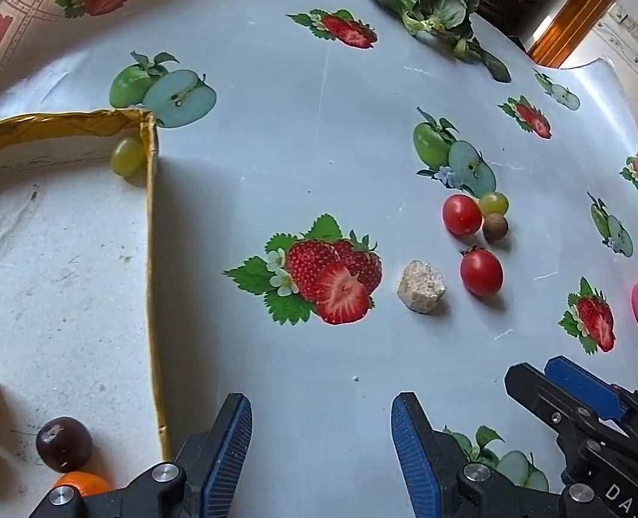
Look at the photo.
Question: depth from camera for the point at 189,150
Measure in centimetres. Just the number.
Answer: 23.6

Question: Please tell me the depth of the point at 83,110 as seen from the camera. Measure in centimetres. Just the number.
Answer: 22.9

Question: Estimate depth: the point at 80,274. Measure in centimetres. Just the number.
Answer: 17.5

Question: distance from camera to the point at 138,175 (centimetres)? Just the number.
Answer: 21.2

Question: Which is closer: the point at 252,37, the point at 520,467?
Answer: point at 520,467

